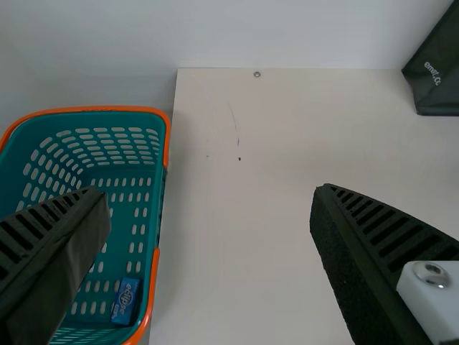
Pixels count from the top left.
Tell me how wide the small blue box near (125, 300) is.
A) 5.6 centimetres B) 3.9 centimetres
B
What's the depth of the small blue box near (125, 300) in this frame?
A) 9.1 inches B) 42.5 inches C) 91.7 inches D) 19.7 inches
D
